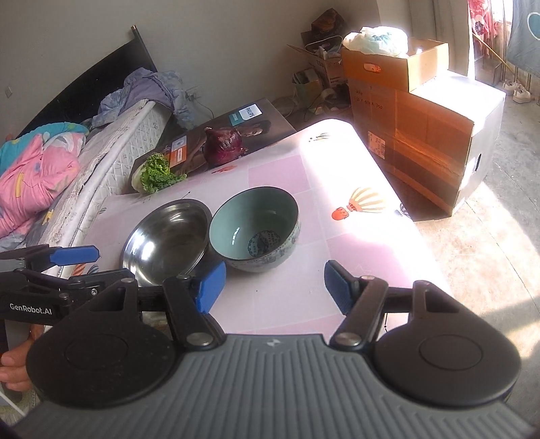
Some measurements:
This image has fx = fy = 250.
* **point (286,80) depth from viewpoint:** 1664 millimetres
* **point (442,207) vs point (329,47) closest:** Point (442,207)
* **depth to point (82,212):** 621 millimetres
